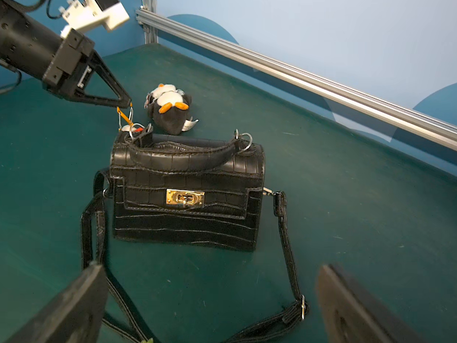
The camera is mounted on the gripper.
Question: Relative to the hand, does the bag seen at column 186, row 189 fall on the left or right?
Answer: Left for the bag seen at column 186, row 189.

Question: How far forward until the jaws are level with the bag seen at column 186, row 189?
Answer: 0.173 meters from the fingertips.

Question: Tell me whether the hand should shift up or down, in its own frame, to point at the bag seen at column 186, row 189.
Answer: Move down.

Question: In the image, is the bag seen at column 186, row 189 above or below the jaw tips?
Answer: In the image, the bag seen at column 186, row 189 is above the jaw tips.

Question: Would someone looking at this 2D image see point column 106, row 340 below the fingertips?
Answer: Yes.

